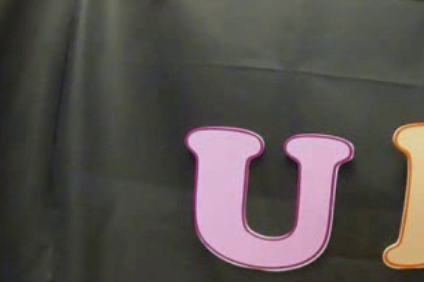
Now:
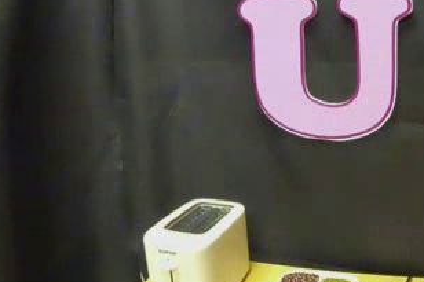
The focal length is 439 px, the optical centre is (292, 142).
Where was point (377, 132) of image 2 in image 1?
[311, 265]
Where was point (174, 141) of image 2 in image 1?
[107, 256]
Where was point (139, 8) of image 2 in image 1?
[85, 118]
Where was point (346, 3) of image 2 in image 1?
[292, 146]
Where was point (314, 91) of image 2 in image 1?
[253, 225]
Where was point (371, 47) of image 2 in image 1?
[311, 189]
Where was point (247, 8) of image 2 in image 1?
[194, 140]
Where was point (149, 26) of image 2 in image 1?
[93, 138]
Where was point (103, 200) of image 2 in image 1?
out of view
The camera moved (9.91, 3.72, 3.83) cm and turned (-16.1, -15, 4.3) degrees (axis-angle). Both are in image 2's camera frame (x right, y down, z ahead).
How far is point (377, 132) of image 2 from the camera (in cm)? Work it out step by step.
Same point in image 1: (311, 265)
Lens distortion: too large to triangulate
Depth by eye ≈ 73.0 cm
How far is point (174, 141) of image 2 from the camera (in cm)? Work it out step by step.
Same point in image 1: (107, 256)
Lens distortion: too large to triangulate
Depth by eye ≈ 83.4 cm
